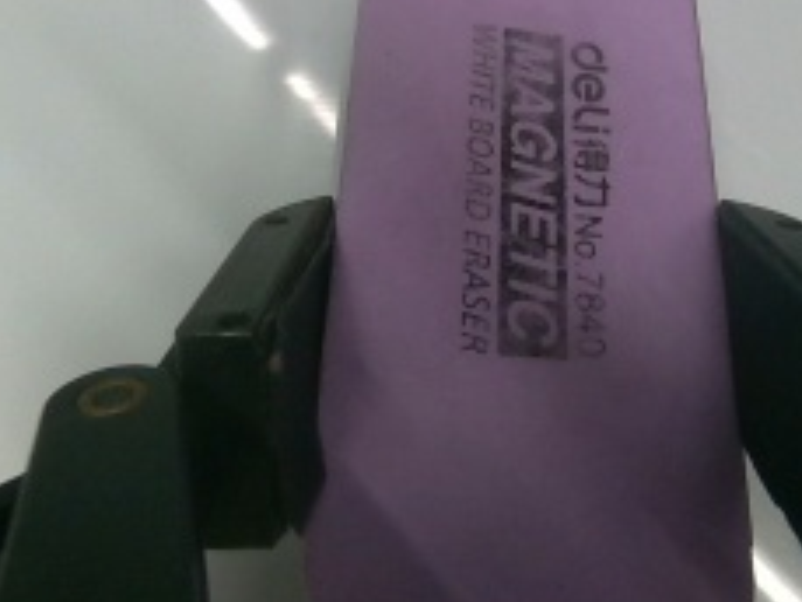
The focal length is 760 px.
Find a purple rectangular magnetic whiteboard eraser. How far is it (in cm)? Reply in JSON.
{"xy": [534, 505], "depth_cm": 7.7}
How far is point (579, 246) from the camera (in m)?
0.085
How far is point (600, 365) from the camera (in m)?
0.082
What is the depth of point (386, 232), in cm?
8.3
